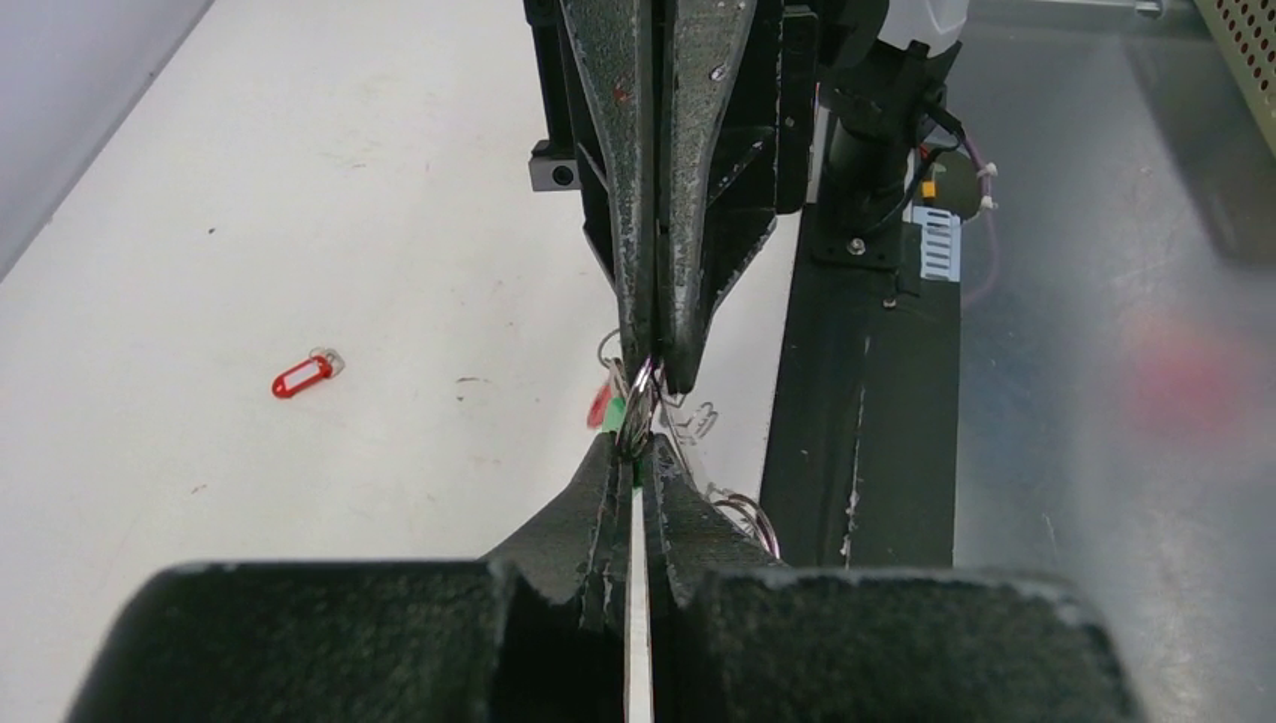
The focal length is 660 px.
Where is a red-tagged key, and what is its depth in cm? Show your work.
Position in the image: (321, 368)
Edge pixels: (272, 388), (338, 355)
Size in the image = √((338 − 272)² + (388 − 355)²) = 74 px
True size ≈ 5.6 cm
Depth = focal length × true size ÷ size in the image = 660 × 5.6 ÷ 74 = 49.9 cm
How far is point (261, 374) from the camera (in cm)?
52.0
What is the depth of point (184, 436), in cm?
50.1
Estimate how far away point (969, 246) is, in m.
0.52
